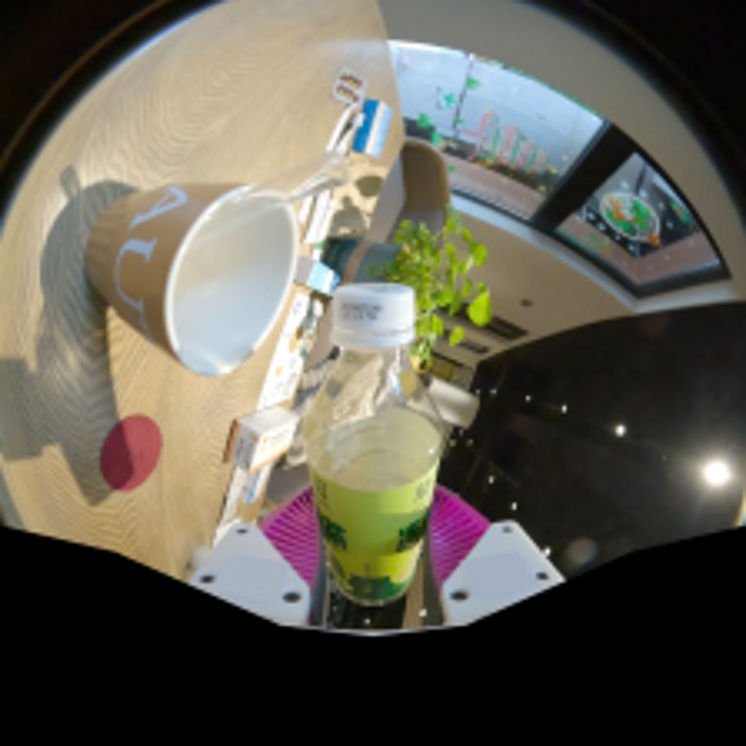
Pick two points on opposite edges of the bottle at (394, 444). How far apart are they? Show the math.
True size: about 4.6 cm
Edges: (308, 444), (441, 444)
Apparent size = 441 - 308 = 133 px
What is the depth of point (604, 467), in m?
1.94
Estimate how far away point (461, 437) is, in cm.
560.7
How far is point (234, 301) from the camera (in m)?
0.15
